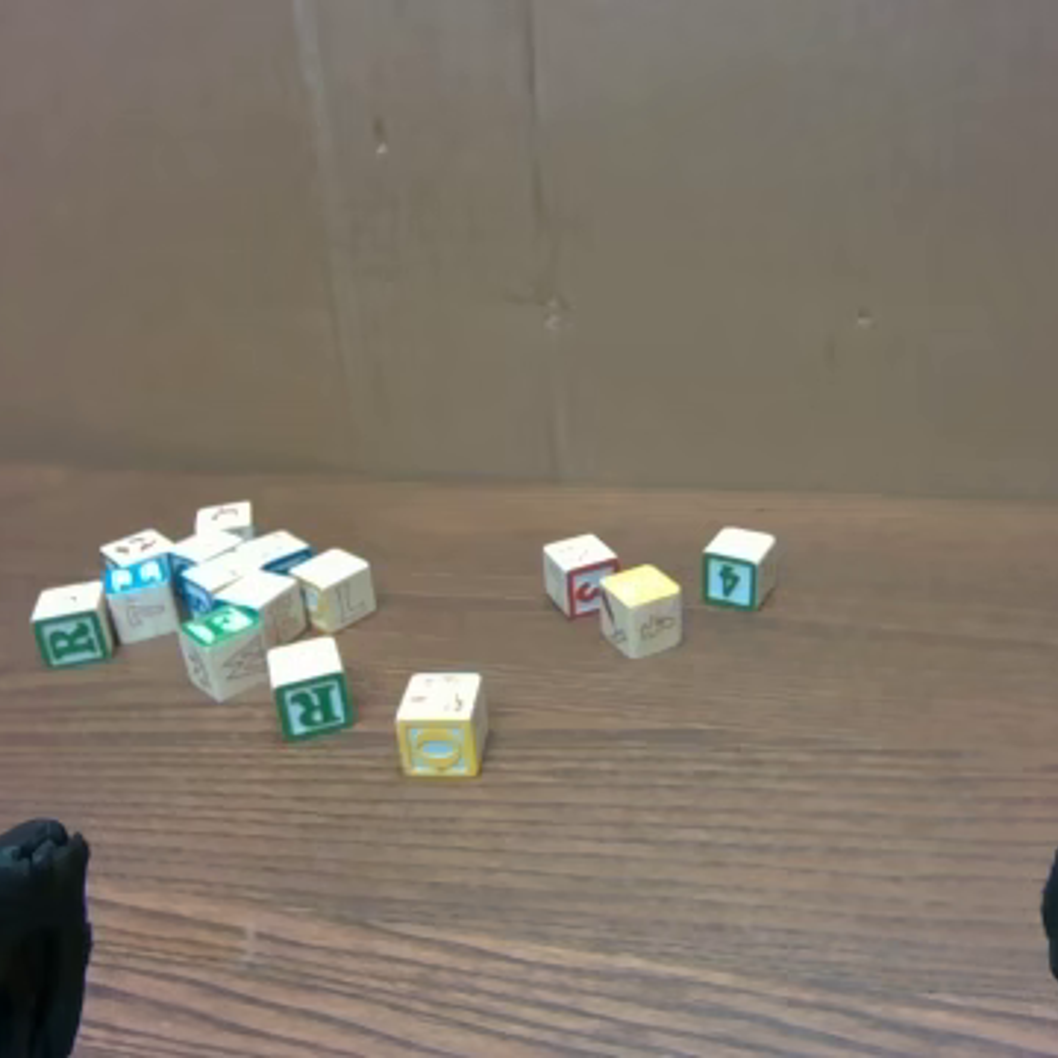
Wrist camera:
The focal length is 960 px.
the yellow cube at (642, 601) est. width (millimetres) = 37
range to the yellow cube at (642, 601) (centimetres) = 44.2
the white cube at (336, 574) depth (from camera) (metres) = 0.484
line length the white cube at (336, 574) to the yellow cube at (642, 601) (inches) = 6.2
